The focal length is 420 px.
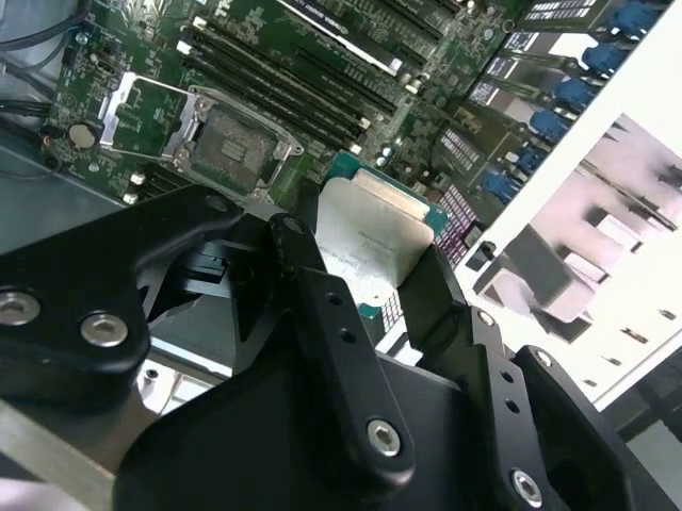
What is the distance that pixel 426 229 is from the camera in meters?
0.144

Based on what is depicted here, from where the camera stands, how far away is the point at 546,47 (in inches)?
10.41

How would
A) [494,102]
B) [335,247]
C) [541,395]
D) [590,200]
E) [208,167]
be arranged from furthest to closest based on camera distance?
[590,200] → [208,167] → [494,102] → [335,247] → [541,395]

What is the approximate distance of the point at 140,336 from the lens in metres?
0.063

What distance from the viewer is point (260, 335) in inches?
3.84

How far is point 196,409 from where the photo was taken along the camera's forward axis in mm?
62

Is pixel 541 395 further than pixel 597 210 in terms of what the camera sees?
No

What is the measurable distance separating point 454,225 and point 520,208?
0.252ft

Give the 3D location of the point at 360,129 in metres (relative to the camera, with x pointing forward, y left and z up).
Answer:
(0.347, -0.018, 0.102)

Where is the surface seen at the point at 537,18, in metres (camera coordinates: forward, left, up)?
(0.291, -0.138, 0.164)

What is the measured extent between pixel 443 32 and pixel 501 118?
102mm

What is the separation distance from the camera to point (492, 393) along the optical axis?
0.084 metres

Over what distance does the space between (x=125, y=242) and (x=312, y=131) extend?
0.293 meters

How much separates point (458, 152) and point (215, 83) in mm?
198

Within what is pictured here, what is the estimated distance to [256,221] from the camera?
117mm

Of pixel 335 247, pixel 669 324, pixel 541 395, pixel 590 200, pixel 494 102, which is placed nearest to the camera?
pixel 541 395

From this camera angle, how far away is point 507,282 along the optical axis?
17.25 inches

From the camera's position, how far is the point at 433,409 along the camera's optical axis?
82mm

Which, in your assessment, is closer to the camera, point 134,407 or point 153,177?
point 134,407

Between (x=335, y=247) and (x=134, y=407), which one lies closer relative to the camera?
(x=134, y=407)

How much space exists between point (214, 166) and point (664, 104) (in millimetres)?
394

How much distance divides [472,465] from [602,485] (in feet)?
0.109

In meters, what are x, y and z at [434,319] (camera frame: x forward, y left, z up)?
(0.129, -0.029, -0.020)
